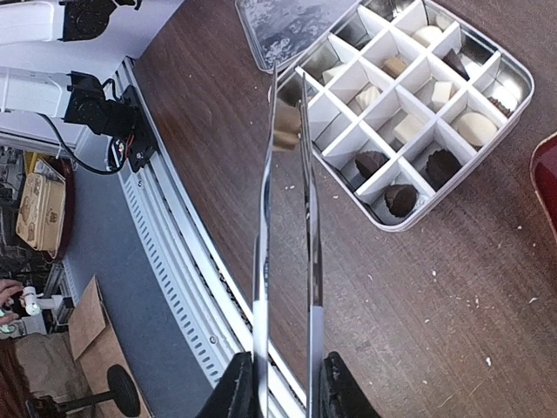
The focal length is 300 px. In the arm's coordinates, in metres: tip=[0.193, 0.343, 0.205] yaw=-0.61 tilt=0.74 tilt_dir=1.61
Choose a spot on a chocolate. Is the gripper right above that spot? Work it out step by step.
Chocolate: at (401, 196)
Going straight down, the gripper lands at: (287, 364)
Error right in the image: about 0.023 m
Error up in the image: about 0.083 m
Image right, in the arm's axes = (cos(yaw), sin(yaw)) = (cos(-0.61), sin(-0.61)) = (0.820, -0.573)
Image up, in the arm's axes = (-sin(yaw), cos(yaw)) = (0.573, 0.820)
Move = error right * image right + error up * image up = 0.023 * (0.820, -0.573) + 0.083 * (0.573, 0.820) = (0.066, 0.055) m
Target = tip + move = (0.193, 0.343) + (0.066, 0.055) = (0.259, 0.398) m
Distance to move = sqrt(0.066^2 + 0.055^2) = 0.086 m
Lined up (within 0.02 m)? 0.086 >= 0.02, so no
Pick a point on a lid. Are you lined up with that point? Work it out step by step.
Lid: at (281, 28)
Going straight down, the gripper lands at: (287, 364)
Error right in the image: about -0.098 m
Error up in the image: about 0.328 m
Image right, in the arm's axes = (cos(yaw), sin(yaw)) = (cos(-0.61), sin(-0.61)) = (0.820, -0.573)
Image up, in the arm's axes = (-sin(yaw), cos(yaw)) = (0.573, 0.820)
Move = error right * image right + error up * image up = -0.098 * (0.820, -0.573) + 0.328 * (0.573, 0.820) = (0.108, 0.325) m
Target = tip + move = (0.193, 0.343) + (0.108, 0.325) = (0.301, 0.668) m
Distance to move = sqrt(0.108^2 + 0.325^2) = 0.342 m
Lined up (within 0.02 m)? 0.342 >= 0.02, so no
